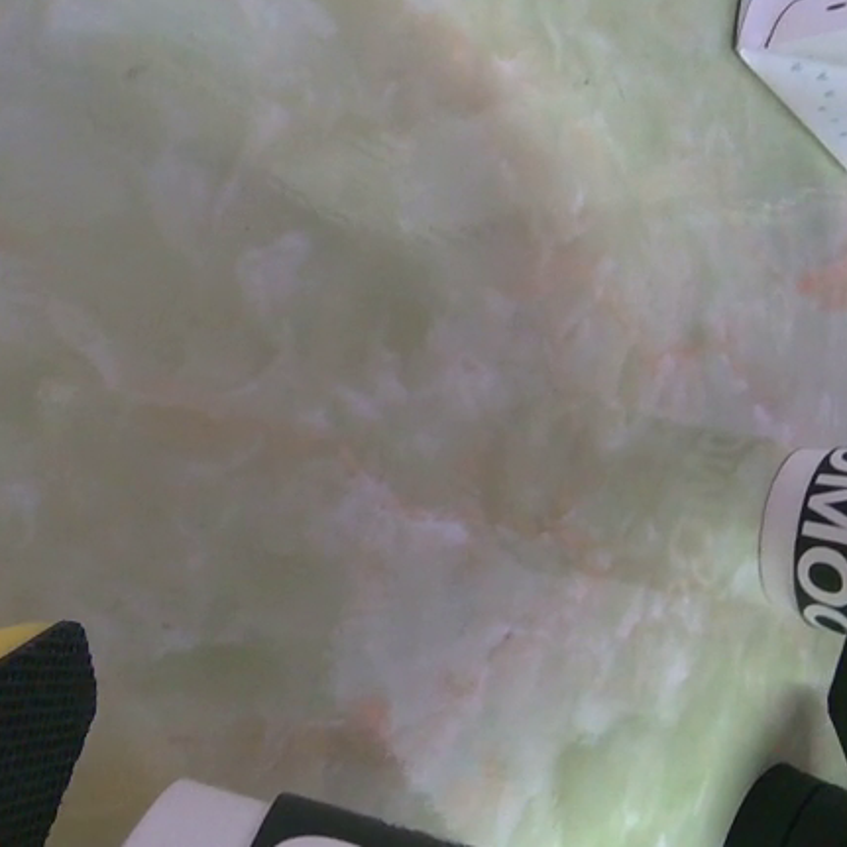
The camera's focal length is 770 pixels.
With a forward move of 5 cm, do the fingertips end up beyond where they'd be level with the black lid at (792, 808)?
no
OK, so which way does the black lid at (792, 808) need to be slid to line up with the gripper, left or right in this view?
left
